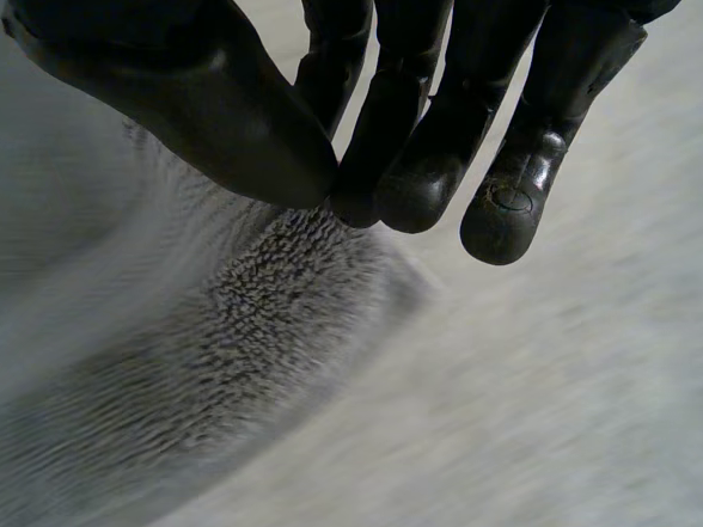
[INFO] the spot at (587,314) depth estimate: 66.9 cm
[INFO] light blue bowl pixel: not in frame
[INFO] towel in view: Y
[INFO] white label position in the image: not visible
